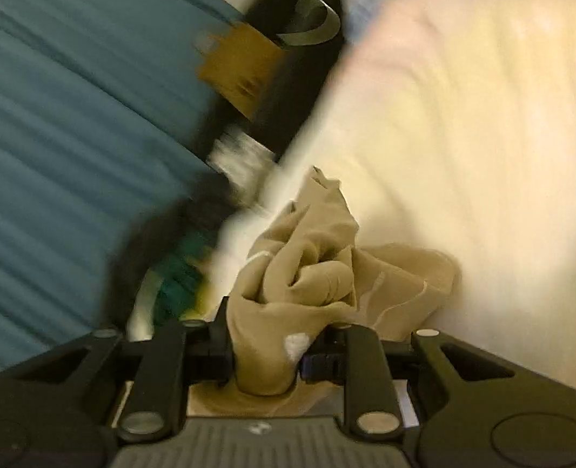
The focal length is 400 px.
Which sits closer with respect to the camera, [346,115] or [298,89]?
[346,115]

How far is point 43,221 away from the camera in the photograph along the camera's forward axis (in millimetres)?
1221

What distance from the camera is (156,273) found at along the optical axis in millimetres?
1013

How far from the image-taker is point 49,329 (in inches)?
48.67

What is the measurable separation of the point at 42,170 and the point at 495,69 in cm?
138.0

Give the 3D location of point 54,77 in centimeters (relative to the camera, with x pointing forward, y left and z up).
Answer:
(117.8, 82.3, 55.1)

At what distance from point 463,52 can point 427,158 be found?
13.1cm

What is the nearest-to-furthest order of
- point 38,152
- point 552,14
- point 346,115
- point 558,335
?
point 558,335 → point 552,14 → point 346,115 → point 38,152

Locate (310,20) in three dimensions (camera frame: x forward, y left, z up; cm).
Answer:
(92.5, -6.5, 54.3)

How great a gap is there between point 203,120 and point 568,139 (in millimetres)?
1396

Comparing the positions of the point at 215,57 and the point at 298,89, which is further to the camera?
the point at 215,57

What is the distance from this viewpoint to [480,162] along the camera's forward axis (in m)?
0.292

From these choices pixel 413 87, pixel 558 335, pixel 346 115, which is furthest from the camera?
pixel 346 115

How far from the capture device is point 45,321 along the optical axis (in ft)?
4.030

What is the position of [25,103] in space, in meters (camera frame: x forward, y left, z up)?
(1.139, 0.918, 0.452)

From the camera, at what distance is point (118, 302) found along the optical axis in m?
0.995

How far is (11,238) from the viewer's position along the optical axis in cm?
116.6

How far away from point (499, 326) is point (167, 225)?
3.069 feet

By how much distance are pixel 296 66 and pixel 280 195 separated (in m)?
0.504

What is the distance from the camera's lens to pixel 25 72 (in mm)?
1126

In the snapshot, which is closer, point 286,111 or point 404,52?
point 404,52

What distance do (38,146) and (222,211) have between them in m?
0.758

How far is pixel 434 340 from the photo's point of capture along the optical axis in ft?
0.292
